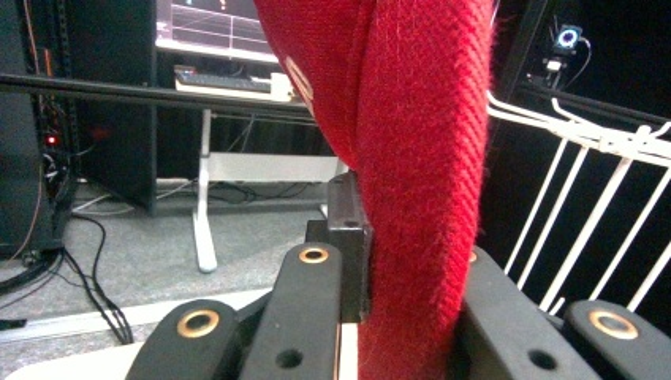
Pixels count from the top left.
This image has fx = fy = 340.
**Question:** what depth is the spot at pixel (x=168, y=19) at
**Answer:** 1.25 m

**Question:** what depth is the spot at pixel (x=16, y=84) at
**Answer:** 0.77 m

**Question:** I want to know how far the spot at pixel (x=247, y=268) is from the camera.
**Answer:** 1.51 m

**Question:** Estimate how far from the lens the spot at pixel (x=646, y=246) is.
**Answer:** 1.02 m

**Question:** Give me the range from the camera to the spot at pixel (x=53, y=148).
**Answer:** 1.42 m

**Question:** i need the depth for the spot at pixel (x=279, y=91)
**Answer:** 1.26 m

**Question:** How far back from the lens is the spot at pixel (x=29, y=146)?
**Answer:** 1.09 m

